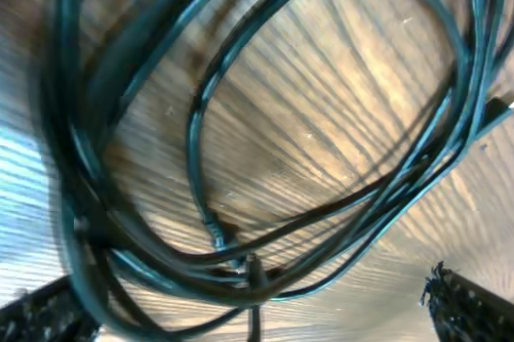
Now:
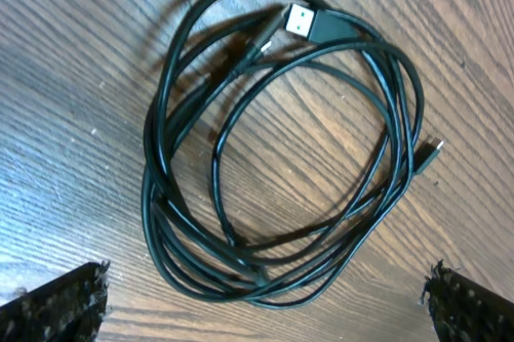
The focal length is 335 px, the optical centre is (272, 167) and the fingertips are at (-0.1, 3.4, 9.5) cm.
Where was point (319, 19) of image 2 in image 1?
out of view
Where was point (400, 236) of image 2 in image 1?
[426, 206]
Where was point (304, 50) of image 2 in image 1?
out of view
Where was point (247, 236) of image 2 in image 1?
[241, 223]
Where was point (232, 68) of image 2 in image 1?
out of view
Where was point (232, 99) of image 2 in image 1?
[226, 17]
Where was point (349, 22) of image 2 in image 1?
out of view
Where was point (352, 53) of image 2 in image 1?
out of view
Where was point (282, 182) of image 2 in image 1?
[296, 151]
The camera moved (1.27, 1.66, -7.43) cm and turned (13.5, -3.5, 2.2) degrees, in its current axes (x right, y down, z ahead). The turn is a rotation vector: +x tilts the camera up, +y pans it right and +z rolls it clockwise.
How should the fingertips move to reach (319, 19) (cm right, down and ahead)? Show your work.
Same point in image 1: out of view, so can't triangulate
Depth by eye ≈ 17.2 cm
Right of the camera = (x - centre x) · depth / focal length = (319 - 272) · 17.2 / 335 = 2.4 cm
Down from the camera = (y - centre y) · depth / focal length = (19 - 167) · 17.2 / 335 = -7.6 cm
From the fingertips = (right, down, depth) - fingertips = (2.4, -7.6, 17.2) - (-0.1, 3.4, 9.5) = (2.5, -11.0, 7.7) cm
Between the fingers? no
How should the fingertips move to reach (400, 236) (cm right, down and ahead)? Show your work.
Same point in image 1: (426, 206)
Lens distortion: small
Without the rotation = (426, 206) rotated by (-13.5, 3.5, -2.2) degrees = (464, 285)
Disparity in x = 464 - 400 = 64 px
Pixels from centre = 464 - 272 = 192 px
Depth = (focal length · move right - pixels from centre · move ahead) / disparity = (335 · 1.27 - 192 · (-7.43)) / 64 = (425.45 - (-1426.56)) / 64 = 1852.01 / 64 = 28.9 cm
Right of the camera = (x - centre x) · depth / focal length = (400 - 272) · 28.9 / 335 = 11.0 cm
Down from the camera = (y - centre y) · depth / focal length = (236 - 167) · 28.9 / 335 = 6.0 cm
From the fingertips = (right, down, depth) - fingertips = (11.0, 6.0, 28.9) - (-0.1, 3.4, 9.5) = (11.1, 2.6, 19.4) cm
Between the fingers? no
